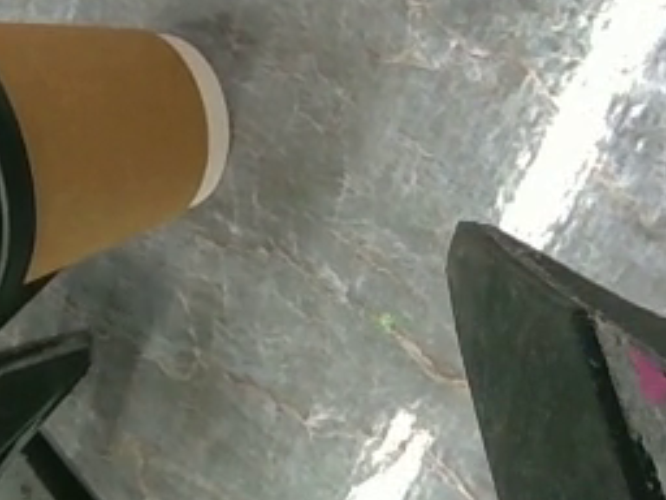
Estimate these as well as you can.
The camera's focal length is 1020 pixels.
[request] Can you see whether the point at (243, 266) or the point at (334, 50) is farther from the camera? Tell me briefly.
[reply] The point at (243, 266), it's more distant.
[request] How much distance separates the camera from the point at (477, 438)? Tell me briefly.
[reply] Maybe 29.4 centimetres.
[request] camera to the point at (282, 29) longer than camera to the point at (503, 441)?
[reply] Yes.
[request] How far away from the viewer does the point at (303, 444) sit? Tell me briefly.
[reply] Roughly 33.9 centimetres from the viewpoint.
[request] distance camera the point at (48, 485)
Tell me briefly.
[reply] 45.3 centimetres from the camera.
